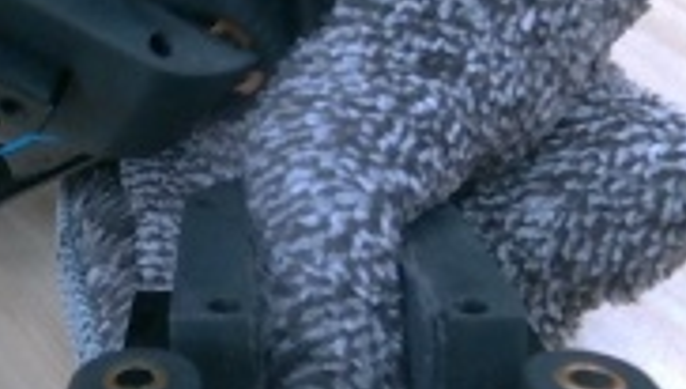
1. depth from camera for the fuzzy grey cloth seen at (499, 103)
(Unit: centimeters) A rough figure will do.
9 cm
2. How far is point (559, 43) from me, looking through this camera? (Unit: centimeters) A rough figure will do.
9 cm
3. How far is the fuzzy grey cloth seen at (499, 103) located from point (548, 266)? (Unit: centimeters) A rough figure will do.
2 cm
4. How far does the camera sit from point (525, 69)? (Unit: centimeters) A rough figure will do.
9 cm
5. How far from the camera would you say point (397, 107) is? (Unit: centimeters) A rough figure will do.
8 cm
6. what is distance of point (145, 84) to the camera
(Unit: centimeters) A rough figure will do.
9 cm
